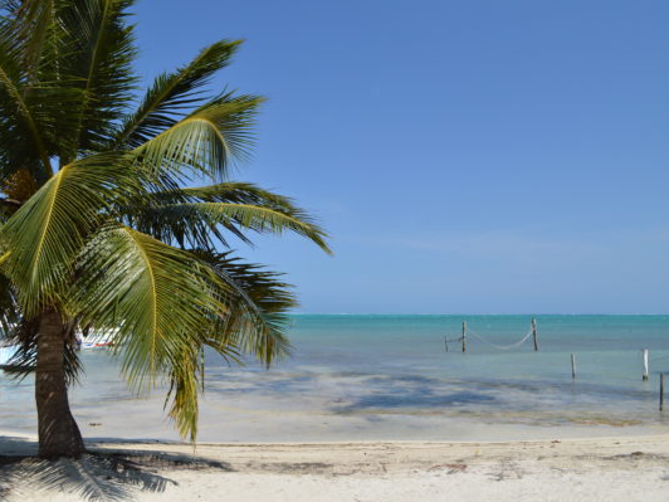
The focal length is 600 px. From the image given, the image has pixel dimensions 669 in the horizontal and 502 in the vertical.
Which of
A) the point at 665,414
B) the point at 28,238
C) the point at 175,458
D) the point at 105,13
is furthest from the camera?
the point at 665,414

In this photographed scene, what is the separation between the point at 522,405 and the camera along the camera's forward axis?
1823cm

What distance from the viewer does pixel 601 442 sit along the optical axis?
37.2 feet

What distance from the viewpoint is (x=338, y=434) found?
13.8 m

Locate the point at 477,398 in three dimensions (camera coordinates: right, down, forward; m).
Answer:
(4.72, 4.87, 19.97)

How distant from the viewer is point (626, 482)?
23.5 ft

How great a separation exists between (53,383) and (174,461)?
83.9 inches

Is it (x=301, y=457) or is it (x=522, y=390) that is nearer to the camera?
(x=301, y=457)

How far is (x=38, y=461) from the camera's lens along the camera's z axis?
23.2ft

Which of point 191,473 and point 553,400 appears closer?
point 191,473

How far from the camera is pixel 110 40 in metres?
7.03

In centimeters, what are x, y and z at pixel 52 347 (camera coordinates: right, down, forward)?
(-330, 113, 706)

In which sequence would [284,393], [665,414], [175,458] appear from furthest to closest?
1. [284,393]
2. [665,414]
3. [175,458]

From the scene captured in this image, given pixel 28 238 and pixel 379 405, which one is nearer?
pixel 28 238

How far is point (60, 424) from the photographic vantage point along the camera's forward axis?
7203 mm

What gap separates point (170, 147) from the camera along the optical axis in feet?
22.4

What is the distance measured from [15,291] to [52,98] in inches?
82.0

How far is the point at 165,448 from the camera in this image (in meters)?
10.4

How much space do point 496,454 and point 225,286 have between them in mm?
5555

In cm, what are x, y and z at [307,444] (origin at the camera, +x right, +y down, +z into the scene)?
(-53, 378, 1177)

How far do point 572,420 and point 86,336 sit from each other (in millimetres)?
12782

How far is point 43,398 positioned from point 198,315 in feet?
9.53

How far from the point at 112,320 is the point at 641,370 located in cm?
2887
